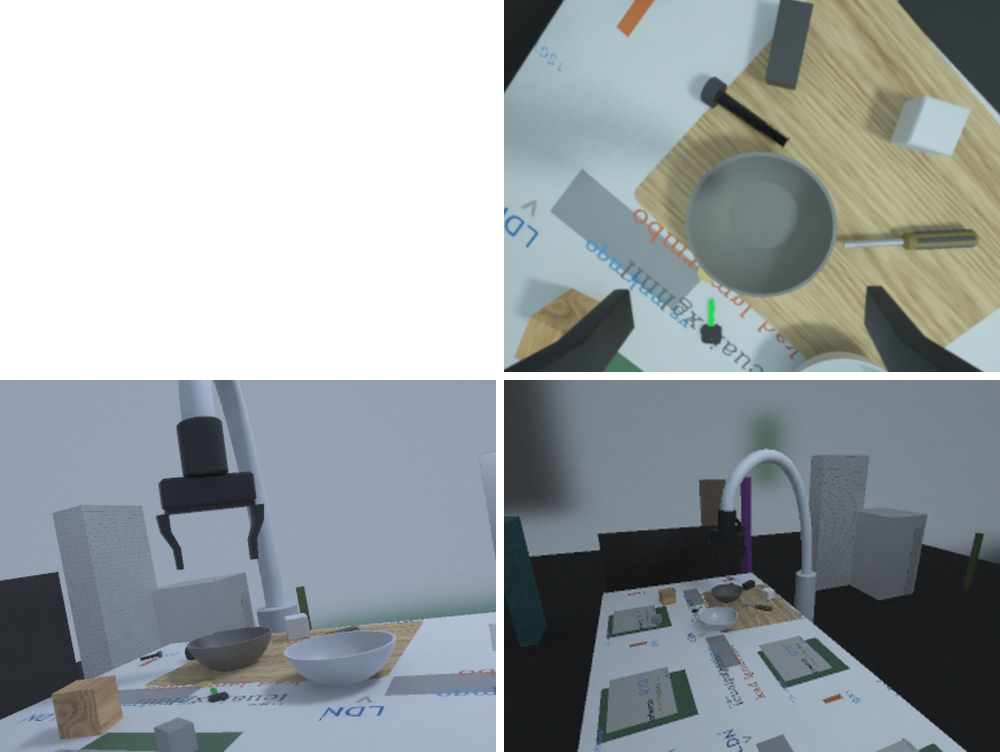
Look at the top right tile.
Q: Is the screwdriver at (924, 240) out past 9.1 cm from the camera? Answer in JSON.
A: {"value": true}
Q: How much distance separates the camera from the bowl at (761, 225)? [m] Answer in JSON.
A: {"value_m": 0.247}
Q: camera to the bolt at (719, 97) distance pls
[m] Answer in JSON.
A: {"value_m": 0.220}
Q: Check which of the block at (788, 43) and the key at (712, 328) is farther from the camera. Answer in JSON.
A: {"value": "key"}
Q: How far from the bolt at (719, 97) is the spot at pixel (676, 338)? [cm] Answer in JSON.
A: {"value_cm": 24.4}
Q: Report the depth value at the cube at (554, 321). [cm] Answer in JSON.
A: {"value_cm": 24.5}
